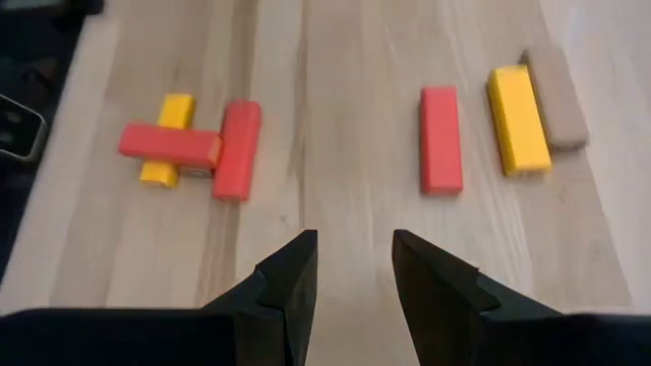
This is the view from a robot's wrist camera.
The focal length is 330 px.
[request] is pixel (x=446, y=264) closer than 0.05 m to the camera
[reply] No.
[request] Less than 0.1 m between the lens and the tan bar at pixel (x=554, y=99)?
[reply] No.
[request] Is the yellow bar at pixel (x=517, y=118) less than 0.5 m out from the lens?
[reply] Yes.
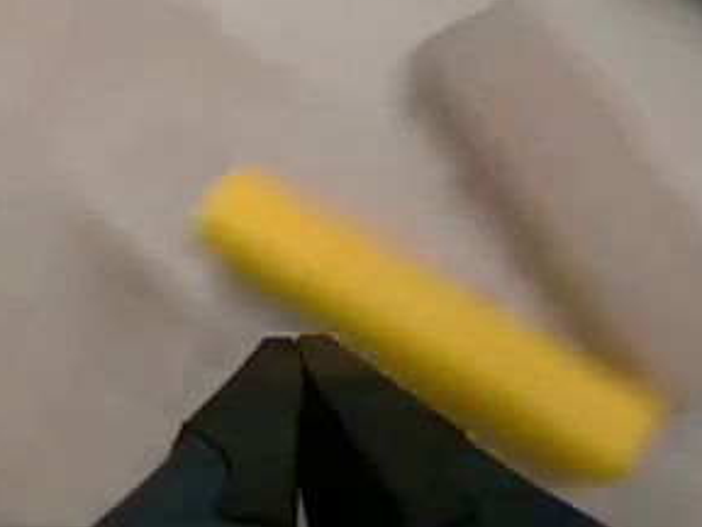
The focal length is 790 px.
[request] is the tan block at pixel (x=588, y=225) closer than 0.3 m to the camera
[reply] Yes.
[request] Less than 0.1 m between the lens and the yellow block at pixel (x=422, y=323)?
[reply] No.
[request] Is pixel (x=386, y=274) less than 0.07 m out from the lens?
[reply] No.
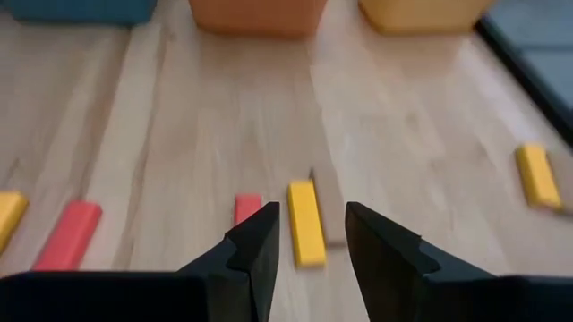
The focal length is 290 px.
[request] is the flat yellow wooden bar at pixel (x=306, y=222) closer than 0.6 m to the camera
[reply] Yes.
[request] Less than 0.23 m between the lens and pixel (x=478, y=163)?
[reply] No.
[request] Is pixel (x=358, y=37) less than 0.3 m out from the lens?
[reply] No.
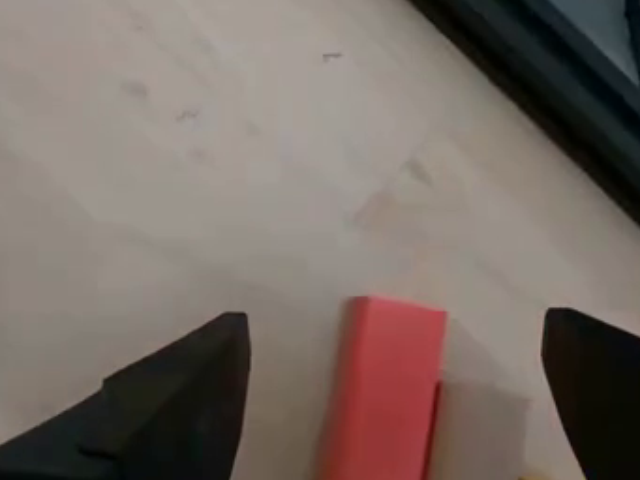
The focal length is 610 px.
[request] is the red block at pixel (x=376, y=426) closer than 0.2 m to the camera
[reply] Yes.
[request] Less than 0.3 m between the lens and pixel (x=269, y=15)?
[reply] Yes.
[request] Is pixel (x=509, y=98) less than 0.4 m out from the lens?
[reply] Yes.
